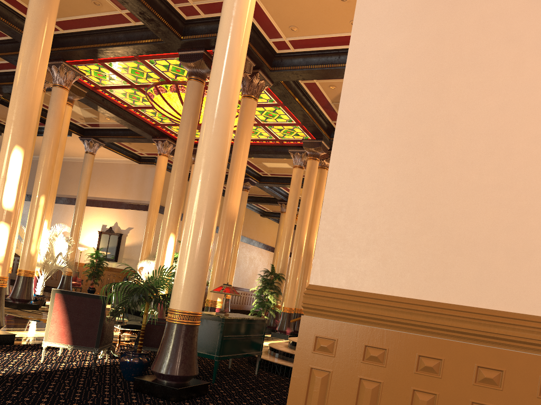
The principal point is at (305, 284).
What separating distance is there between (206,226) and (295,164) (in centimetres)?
1023

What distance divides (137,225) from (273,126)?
955 centimetres

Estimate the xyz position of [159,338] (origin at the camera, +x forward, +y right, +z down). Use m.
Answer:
(6.26, -1.99, 0.74)

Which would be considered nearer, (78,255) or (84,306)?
(84,306)

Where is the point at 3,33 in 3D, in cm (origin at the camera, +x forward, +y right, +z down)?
(1044, -696, -571)

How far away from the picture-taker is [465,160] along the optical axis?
264 cm

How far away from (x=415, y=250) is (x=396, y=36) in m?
1.37

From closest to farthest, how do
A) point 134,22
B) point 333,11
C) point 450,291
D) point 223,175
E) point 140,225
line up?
point 450,291, point 223,175, point 333,11, point 134,22, point 140,225

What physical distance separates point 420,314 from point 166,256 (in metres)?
7.59

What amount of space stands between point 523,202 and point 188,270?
11.3 ft

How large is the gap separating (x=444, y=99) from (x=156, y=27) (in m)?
7.99

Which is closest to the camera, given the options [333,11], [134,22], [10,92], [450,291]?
[450,291]

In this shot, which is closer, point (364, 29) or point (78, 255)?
point (364, 29)

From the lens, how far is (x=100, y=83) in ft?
40.9

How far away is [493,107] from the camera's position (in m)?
2.61

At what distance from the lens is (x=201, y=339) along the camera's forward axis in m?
5.98

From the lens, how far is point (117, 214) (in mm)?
20879

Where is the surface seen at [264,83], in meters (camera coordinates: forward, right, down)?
(10.01, -0.97, -4.39)

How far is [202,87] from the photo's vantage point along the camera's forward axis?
31.3ft

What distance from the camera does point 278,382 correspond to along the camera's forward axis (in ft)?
21.8

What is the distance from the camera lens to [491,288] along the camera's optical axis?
253 centimetres

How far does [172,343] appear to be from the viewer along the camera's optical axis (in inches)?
192
